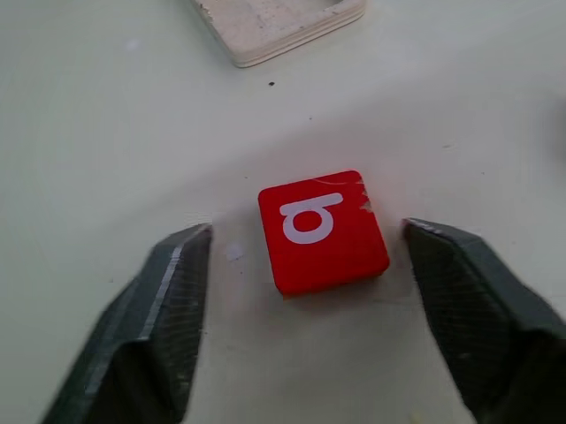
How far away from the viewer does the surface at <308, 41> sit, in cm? 13.7 cm.
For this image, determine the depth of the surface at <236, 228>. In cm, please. 11.2 cm.
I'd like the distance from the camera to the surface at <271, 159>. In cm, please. 12.1 cm.
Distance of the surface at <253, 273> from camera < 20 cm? Yes.
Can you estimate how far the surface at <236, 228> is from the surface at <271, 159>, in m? 0.027 m.
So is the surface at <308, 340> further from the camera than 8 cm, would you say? Yes.
